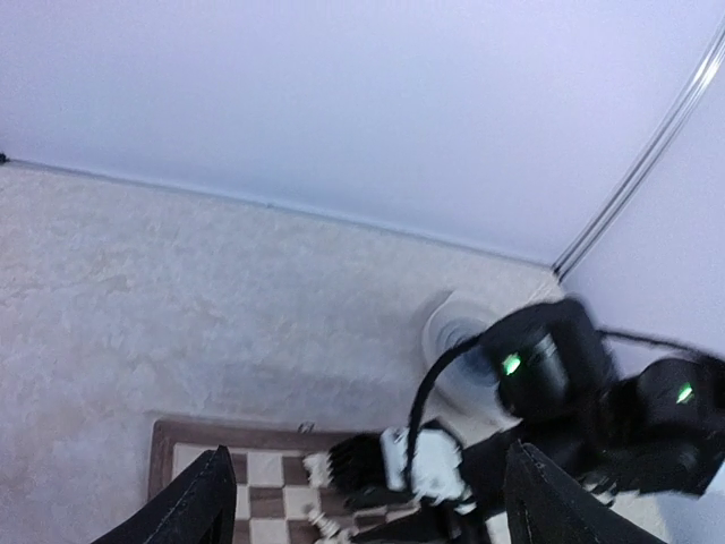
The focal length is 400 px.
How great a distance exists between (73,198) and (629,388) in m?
0.65

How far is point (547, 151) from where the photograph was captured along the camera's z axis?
631 millimetres

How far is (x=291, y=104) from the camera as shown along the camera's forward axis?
524mm

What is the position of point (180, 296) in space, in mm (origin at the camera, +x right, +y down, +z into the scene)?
(-213, 28, 431)

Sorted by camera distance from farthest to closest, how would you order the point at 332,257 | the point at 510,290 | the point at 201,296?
1. the point at 510,290
2. the point at 332,257
3. the point at 201,296

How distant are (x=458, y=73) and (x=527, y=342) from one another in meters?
0.45

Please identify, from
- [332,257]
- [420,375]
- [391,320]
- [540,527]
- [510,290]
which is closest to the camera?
[540,527]

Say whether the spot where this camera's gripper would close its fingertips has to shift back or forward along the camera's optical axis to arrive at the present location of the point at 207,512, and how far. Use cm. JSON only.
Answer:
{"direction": "back", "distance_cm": 1.8}

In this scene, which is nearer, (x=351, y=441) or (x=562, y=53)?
(x=351, y=441)

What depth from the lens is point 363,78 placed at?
20.10 inches

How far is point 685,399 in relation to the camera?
165 mm

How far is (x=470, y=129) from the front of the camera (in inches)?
23.22

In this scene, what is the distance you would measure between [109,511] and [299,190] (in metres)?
0.52

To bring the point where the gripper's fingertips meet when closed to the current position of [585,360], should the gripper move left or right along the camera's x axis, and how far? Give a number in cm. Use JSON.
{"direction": "right", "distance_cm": 12.5}

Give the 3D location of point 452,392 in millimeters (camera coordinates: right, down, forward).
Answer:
(106, 144, 458)

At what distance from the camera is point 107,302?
1.258 feet

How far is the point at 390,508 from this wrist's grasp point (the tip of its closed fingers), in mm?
284

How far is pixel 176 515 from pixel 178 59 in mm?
547

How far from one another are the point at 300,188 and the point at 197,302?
27.1cm

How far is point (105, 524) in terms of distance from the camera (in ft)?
0.78

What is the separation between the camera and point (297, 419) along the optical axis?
38.3 centimetres

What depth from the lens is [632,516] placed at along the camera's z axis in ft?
1.38

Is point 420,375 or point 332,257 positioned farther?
point 332,257

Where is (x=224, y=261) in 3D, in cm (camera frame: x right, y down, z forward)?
(-17.9, -1.4, 49.3)

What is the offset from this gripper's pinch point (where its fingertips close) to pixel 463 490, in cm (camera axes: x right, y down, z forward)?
(6.2, 8.8, 12.9)

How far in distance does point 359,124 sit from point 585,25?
0.39m

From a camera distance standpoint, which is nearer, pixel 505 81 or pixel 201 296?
pixel 201 296
